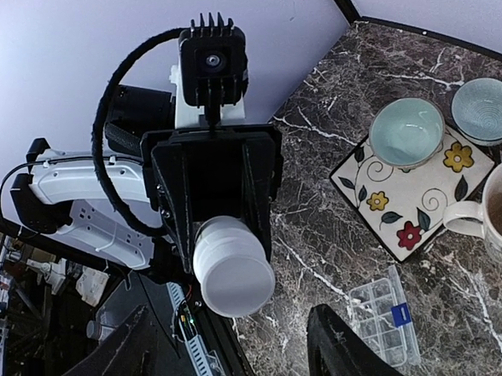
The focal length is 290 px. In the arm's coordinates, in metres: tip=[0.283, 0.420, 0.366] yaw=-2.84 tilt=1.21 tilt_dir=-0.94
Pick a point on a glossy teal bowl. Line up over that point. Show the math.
Glossy teal bowl: pixel (406, 130)
Going straight down, the gripper lands at: (404, 329)
Error right in the picture ~ 0.093 m
Error up in the picture ~ 0.276 m
Picture right, in the arm's axes = (cos(yaw), sin(yaw)) = (cos(-2.84), sin(-2.84)) = (-0.955, -0.297)
Picture up, in the arm's axes = (-sin(yaw), cos(yaw)) = (0.297, -0.955)
Move = error right * picture right + error up * picture up = 0.093 * (-0.955, -0.297) + 0.276 * (0.297, -0.955) = (-0.007, -0.291) m
Goal = tip + move = (0.283, 0.420) + (-0.007, -0.291) = (0.276, 0.129) m
Distance to move = sqrt((-0.007)**2 + (-0.291)**2) = 0.291 m
Already lined up (within 0.02 m)? 0.291 >= 0.02, so no
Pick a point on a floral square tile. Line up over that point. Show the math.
Floral square tile: pixel (401, 203)
Going straight down, the gripper lands at: (404, 329)
Error right in the picture ~ 0.041 m
Error up in the picture ~ 0.181 m
Picture right, in the arm's axes = (cos(yaw), sin(yaw)) = (cos(-2.84), sin(-2.84)) = (-0.955, -0.297)
Picture up, in the arm's axes = (-sin(yaw), cos(yaw)) = (0.297, -0.955)
Move = error right * picture right + error up * picture up = 0.041 * (-0.955, -0.297) + 0.181 * (0.297, -0.955) = (0.015, -0.185) m
Goal = tip + move = (0.283, 0.420) + (0.015, -0.185) = (0.298, 0.235) m
Distance to move = sqrt(0.015**2 + (-0.185)**2) = 0.186 m
Already lined up (within 0.02 m)? 0.186 >= 0.02, so no
